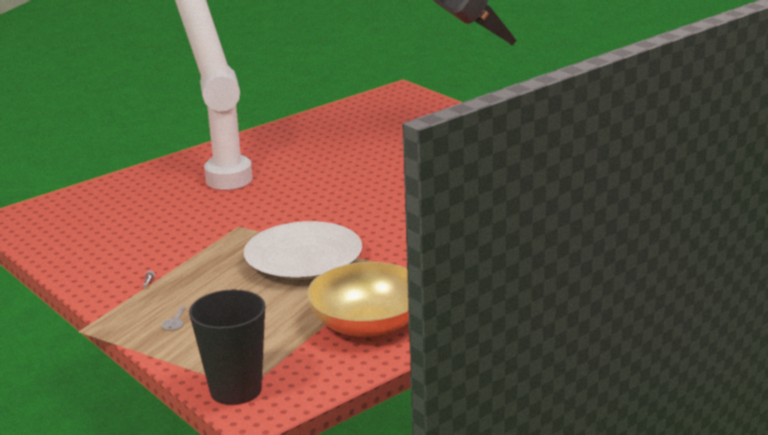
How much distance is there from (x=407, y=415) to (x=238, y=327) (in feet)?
3.789

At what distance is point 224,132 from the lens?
1.978 metres

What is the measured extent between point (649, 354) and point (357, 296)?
52.2 cm

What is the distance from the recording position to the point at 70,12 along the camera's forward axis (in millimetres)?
5103

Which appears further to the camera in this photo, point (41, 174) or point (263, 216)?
point (41, 174)

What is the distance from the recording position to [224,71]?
194.1cm

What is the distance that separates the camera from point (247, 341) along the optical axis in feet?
4.694

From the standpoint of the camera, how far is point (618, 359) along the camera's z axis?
1.209 meters

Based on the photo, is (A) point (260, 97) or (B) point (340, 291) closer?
(B) point (340, 291)

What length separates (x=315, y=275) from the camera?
1.719m

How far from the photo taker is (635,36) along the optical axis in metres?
4.568

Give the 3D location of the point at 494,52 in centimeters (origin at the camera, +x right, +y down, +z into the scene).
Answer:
(39.2, -58.9, 447.3)

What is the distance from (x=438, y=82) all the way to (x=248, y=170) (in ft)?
7.458

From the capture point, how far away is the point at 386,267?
167.2 centimetres

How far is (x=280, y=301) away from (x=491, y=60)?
2.837m

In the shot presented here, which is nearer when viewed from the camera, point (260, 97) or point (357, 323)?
point (357, 323)

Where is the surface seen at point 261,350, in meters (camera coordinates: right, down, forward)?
(-0.143, 0.154, 1.461)
